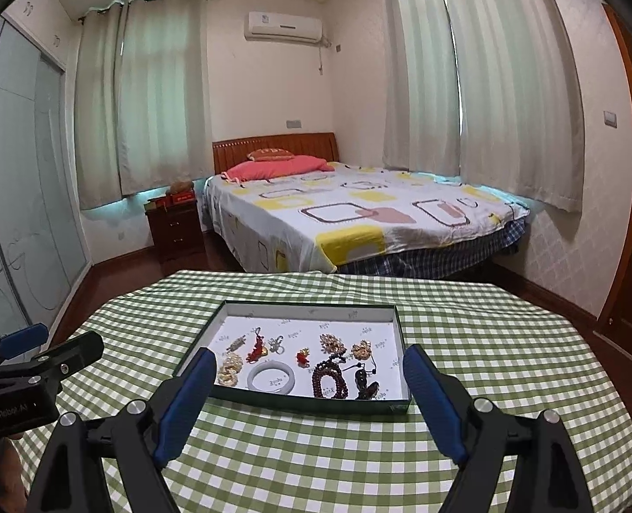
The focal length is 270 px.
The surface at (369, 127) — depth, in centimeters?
239.8 cm
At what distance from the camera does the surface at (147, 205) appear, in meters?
1.904 m
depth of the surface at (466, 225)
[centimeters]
102.3 cm
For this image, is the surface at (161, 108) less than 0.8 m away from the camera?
no
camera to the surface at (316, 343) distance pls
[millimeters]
431 mm
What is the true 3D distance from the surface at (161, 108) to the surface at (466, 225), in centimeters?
249.3 cm
